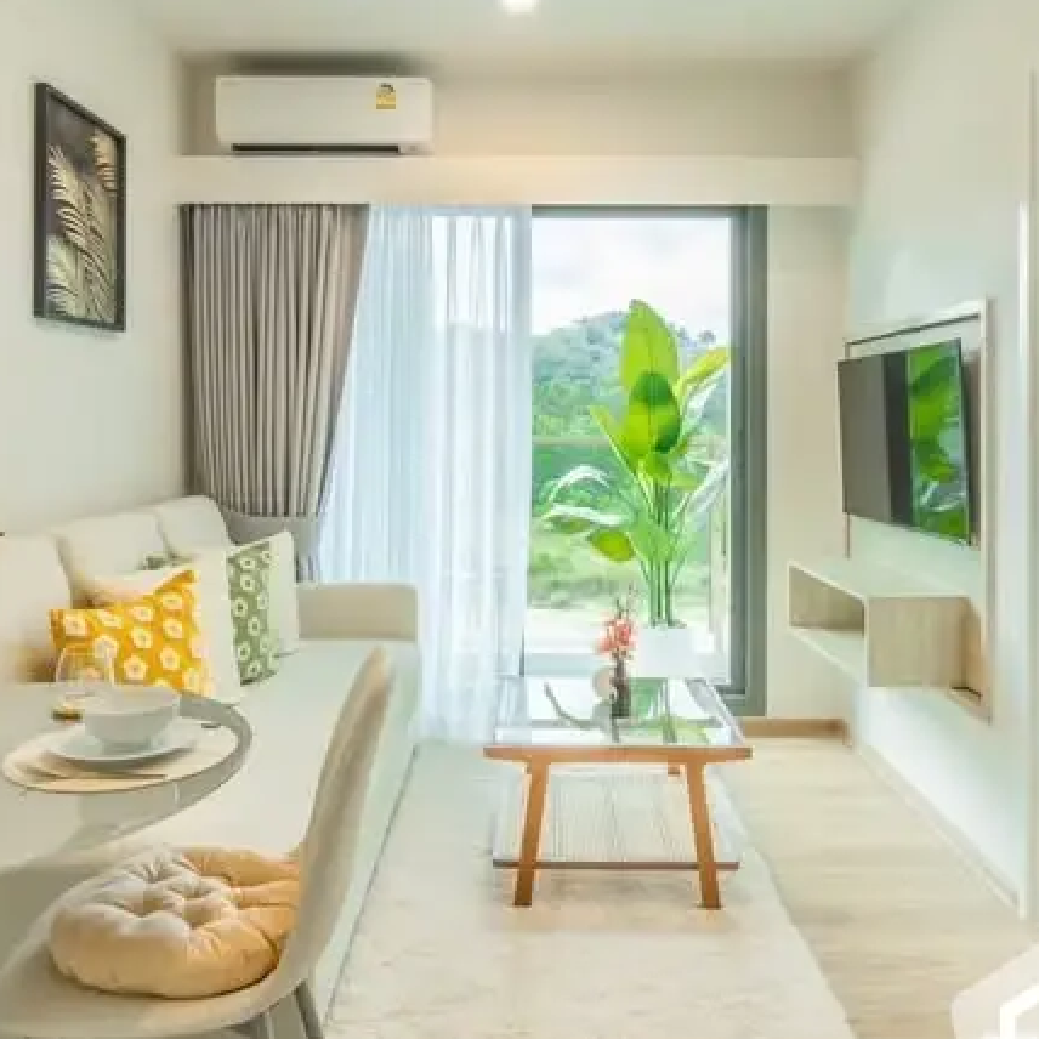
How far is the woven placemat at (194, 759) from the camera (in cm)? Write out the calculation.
Opposite edges: (2, 767), (236, 749)
True size ~ 32.7 cm
Apparent size = sqrt((236 - 2)**2 + (767 - 749)**2) = 235 px
Focal length ~ 1130 px
Distance = focal length * true size / apparent size = 1130 * 32.7 / 235 = 157.2 cm
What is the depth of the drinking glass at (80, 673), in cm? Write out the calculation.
Opposite edges: (78, 641), (78, 718)
True size ~ 17.3 cm
Apparent size = 718 - 641 = 77 px
Distance = focal length * true size / apparent size = 1130 * 17.3 / 77 = 253.9 cm
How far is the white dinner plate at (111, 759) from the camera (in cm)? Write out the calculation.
Opposite edges: (42, 750), (200, 737)
True size ~ 22.7 cm
Apparent size = sqrt((200 - 42)**2 + (750 - 737)**2) = 159 px
Distance = focal length * true size / apparent size = 1130 * 22.7 / 159 = 161.3 cm
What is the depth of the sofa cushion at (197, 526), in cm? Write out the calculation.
Opposite edges: (160, 533), (225, 518)
True size ~ 22.8 cm
Apparent size = sqrt((225 - 160)**2 + (533 - 518)**2) = 67 px
Distance = focal length * true size / apparent size = 1130 * 22.8 / 67 = 384.5 cm
